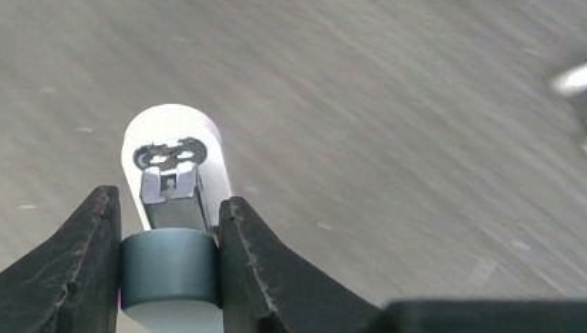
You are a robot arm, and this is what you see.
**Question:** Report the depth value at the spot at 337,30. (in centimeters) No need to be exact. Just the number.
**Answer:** 36

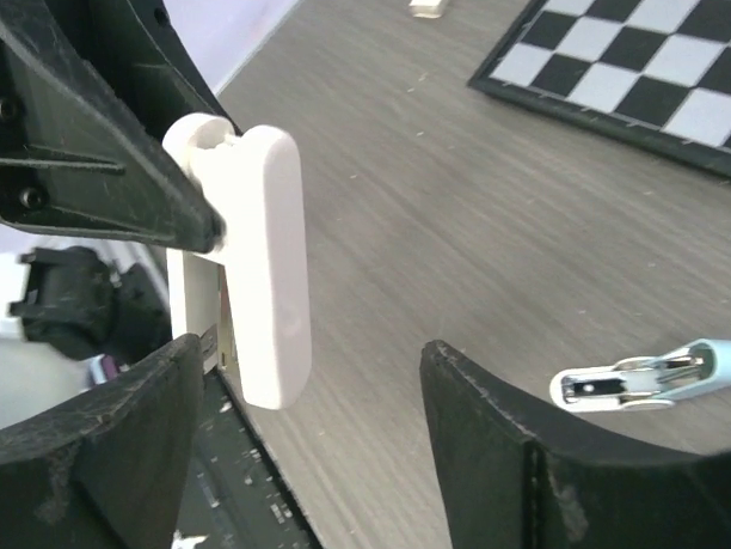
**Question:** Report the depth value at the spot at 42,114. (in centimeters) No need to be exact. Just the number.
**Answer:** 15

